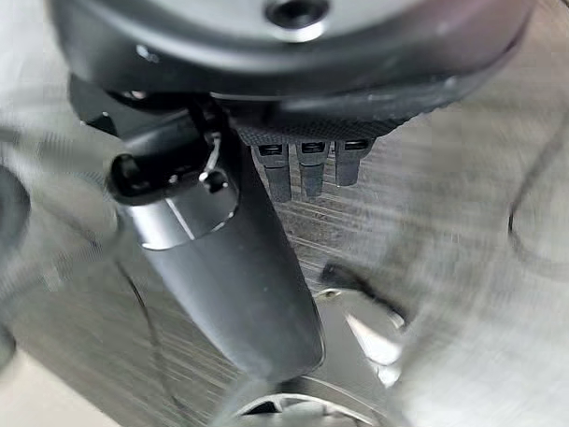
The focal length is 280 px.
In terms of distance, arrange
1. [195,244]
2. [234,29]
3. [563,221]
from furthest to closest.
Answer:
[563,221], [195,244], [234,29]

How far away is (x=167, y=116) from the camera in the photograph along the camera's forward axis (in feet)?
0.203

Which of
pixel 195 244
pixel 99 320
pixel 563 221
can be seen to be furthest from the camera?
pixel 99 320

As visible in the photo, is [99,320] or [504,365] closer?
[504,365]

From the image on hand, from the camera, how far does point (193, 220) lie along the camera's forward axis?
65mm

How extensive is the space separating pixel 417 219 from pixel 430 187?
0.220ft

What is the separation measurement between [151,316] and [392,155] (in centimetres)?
78.3

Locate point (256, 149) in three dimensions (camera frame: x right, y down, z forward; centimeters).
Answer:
(-1.1, -2.5, 11.2)

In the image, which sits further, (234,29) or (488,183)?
(488,183)

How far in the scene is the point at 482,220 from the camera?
537 mm

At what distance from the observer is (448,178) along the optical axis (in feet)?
1.831

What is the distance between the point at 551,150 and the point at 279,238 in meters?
0.646

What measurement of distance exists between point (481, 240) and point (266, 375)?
0.580 meters

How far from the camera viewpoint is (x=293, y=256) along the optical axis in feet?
0.305

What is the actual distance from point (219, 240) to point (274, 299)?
28 mm

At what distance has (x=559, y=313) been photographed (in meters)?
0.493

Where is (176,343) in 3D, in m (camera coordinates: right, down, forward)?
(-0.312, 0.374, 0.794)

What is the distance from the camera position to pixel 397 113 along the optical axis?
2.50 inches

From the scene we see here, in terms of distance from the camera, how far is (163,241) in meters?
0.066

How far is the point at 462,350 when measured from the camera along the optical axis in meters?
0.541

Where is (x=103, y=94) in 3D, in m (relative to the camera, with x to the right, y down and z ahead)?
(-0.038, -0.025, 0.059)

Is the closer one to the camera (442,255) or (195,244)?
(195,244)

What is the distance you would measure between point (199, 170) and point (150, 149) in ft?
0.041
